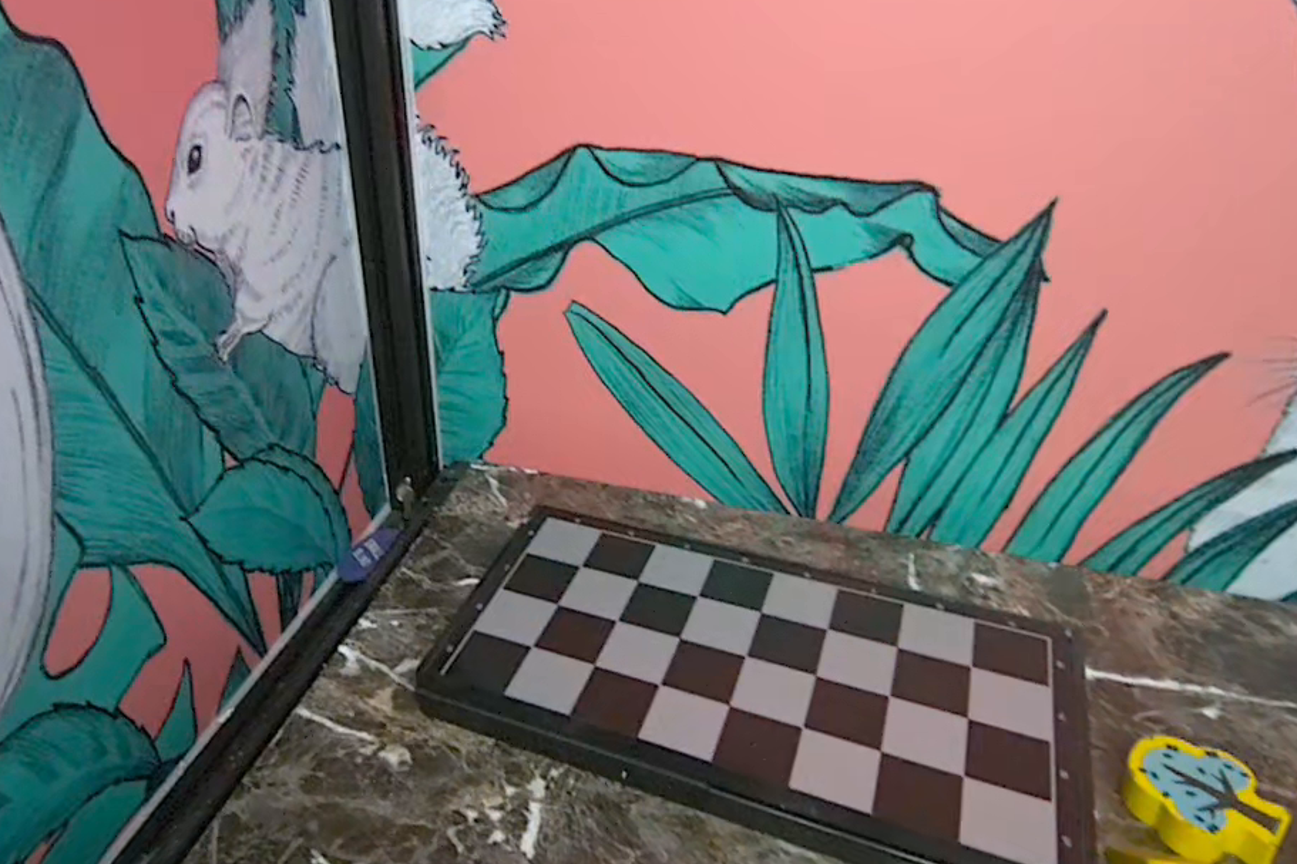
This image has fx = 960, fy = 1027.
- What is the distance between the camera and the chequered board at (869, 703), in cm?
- 42.1 centimeters
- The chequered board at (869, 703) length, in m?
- 0.267 meters
